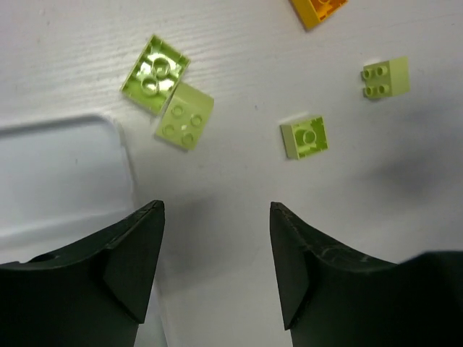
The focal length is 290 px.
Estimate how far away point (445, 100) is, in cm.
30.6
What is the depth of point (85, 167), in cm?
21.9
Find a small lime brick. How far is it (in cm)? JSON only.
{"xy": [304, 137], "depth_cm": 24.8}
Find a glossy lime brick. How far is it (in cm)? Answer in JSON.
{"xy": [156, 74], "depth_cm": 20.3}
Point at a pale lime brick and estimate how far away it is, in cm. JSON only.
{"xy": [385, 77], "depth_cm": 25.1}
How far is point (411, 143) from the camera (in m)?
0.304
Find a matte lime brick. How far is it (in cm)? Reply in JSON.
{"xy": [184, 116], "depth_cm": 21.5}
